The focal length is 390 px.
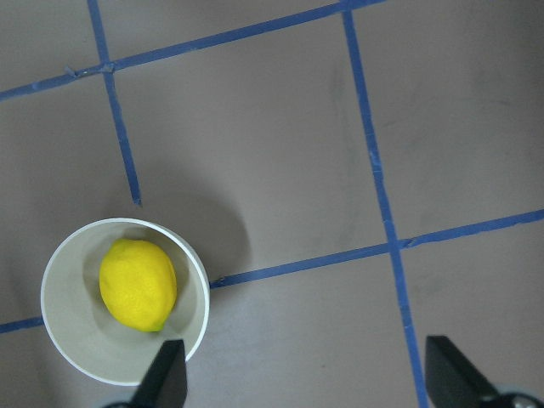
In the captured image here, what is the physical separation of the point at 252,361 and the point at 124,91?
1.003 ft

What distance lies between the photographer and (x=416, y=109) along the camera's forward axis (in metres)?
0.381

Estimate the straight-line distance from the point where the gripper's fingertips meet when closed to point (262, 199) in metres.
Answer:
0.246

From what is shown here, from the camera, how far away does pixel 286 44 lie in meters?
0.381

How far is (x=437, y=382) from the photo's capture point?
13.4 cm

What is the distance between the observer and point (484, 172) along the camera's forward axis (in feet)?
1.256

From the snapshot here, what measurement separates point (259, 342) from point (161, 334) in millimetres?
101

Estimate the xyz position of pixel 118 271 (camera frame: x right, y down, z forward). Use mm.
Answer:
(-145, 62, 370)

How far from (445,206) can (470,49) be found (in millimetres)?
151

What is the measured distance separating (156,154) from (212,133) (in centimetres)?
6.0

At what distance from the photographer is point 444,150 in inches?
15.08

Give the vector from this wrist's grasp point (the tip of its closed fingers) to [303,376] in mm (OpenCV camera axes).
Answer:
(19, 121, 250)

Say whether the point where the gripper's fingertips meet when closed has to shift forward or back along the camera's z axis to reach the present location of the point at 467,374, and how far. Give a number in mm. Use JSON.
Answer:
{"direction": "back", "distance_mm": 44}

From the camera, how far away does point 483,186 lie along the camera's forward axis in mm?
384

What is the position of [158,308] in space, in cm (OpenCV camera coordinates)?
(-10.8, 9.7, 37.1)

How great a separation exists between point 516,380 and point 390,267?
175 millimetres

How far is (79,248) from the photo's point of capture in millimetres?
370

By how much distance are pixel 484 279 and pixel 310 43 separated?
28.8cm

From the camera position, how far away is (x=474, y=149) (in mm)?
381

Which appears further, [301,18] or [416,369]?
[416,369]

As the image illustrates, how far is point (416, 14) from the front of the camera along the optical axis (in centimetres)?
37.2

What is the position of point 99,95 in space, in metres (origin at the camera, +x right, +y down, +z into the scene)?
(-0.175, -0.110, 0.396)

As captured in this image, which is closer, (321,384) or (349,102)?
(349,102)

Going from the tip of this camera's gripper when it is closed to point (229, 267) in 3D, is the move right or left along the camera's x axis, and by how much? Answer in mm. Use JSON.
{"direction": "left", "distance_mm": 57}

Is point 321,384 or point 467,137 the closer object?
point 467,137
